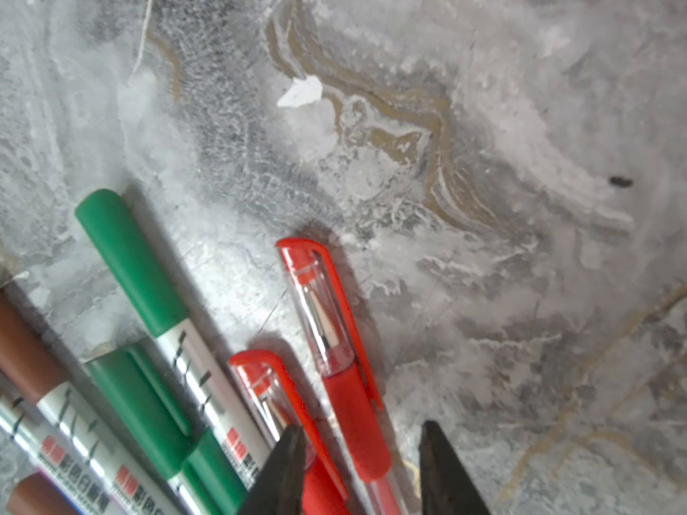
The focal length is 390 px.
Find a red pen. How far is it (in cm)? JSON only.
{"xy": [319, 294], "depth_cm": 10.5}
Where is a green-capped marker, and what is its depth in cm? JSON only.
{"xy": [189, 462], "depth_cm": 11.7}
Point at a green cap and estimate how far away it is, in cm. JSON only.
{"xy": [105, 217], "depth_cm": 11.0}
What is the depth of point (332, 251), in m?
0.108
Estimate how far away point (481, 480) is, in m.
0.109
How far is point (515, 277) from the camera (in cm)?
10.0
